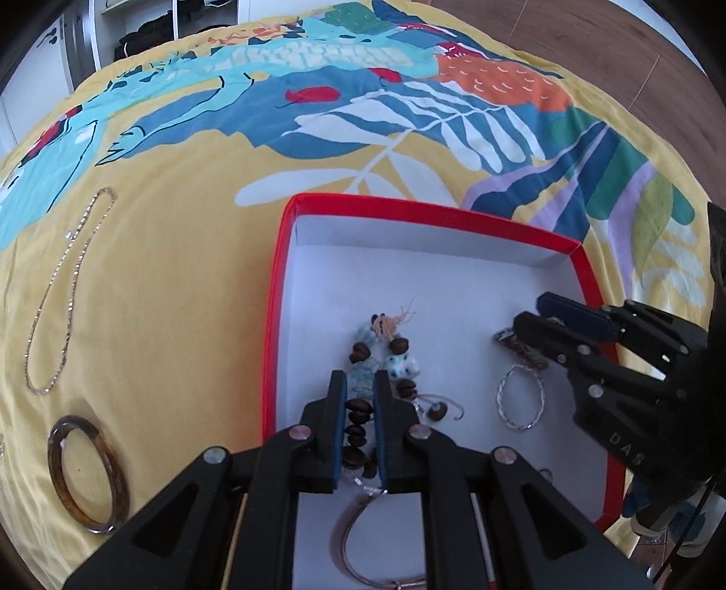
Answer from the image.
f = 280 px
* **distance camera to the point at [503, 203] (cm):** 19.5
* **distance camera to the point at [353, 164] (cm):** 19.1
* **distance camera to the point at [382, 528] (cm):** 10.3
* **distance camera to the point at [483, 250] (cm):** 16.5
